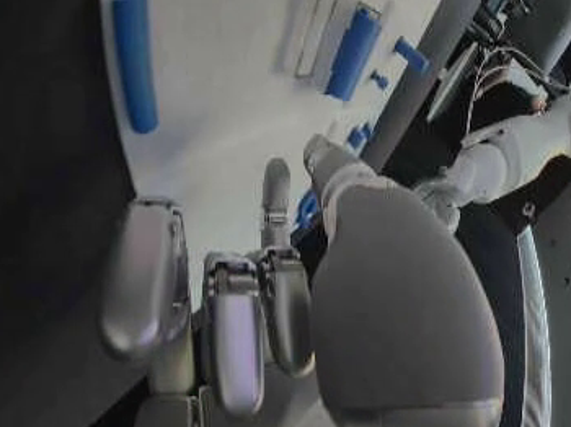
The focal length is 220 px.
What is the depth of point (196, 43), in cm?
8.6
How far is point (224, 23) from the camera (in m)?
0.089
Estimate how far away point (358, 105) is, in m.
0.267
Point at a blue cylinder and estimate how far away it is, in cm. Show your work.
Location: (356, 48)
Opposite edges: (334, 96), (371, 13)
Apparent size = √((371 − 334)² + (96 − 13)²) = 91 px
Real size ≈ 6.0 cm
Depth = focal length × real size / apparent size = 220 × 6.0 / 91 = 14.5 cm
